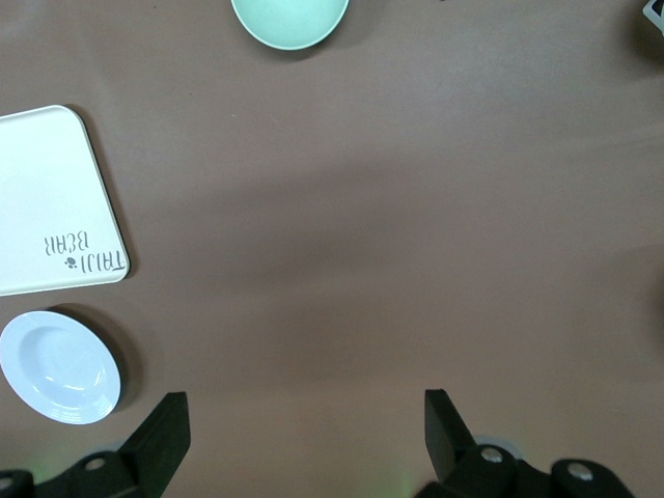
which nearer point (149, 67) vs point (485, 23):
point (485, 23)
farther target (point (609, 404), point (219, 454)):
point (219, 454)
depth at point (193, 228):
0.585 metres
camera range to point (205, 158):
0.550 metres
